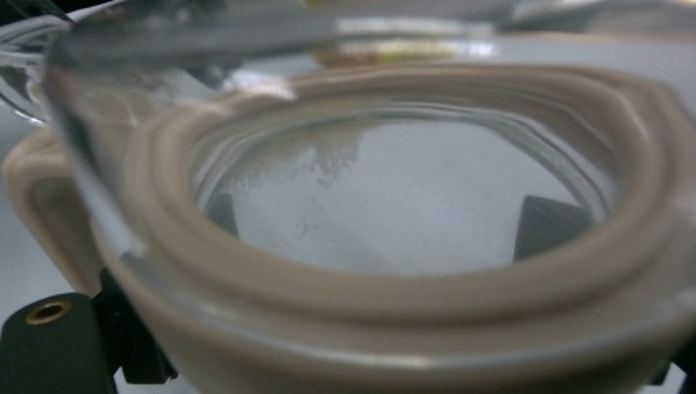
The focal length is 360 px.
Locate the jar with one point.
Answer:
(394, 204)

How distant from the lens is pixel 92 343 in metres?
0.054

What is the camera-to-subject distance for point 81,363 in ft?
0.168
